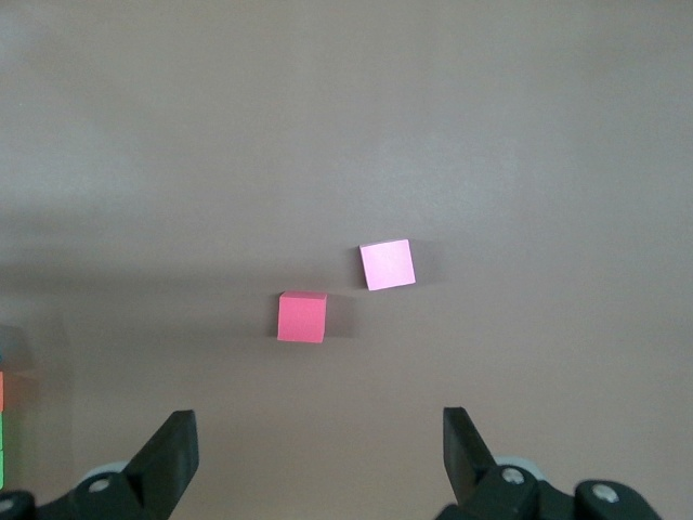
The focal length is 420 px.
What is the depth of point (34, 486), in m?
0.64
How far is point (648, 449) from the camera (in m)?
0.63
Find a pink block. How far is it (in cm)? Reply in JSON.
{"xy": [301, 309], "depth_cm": 55.9}
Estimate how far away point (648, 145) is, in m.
0.59
